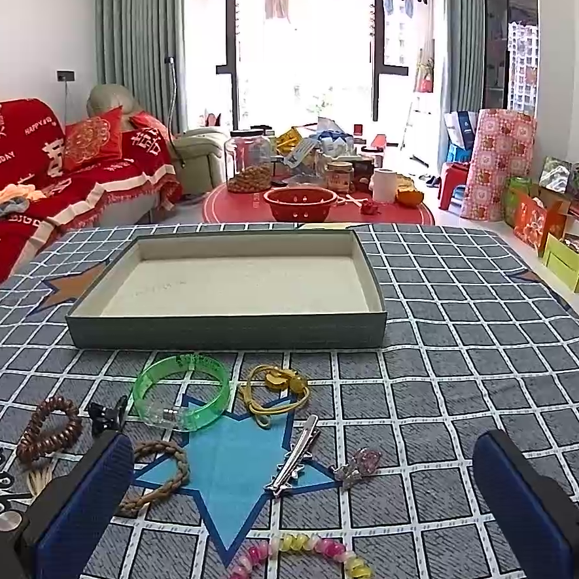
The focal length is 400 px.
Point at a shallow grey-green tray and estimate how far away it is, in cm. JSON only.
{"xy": [303, 288], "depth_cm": 43.4}
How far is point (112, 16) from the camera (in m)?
2.494
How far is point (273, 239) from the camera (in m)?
0.505
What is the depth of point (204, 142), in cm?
240.9
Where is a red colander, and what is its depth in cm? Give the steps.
Location: (303, 205)
Endpoints: (269, 204), (333, 204)
Size in pixels = 333 − 269 = 64 px
Actual size ≈ 15.2 cm
Depth = focal length × actual size ÷ size in pixels = 400 × 15.2 ÷ 64 = 95.0 cm
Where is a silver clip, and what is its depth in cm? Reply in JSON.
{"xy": [296, 459], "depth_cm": 23.4}
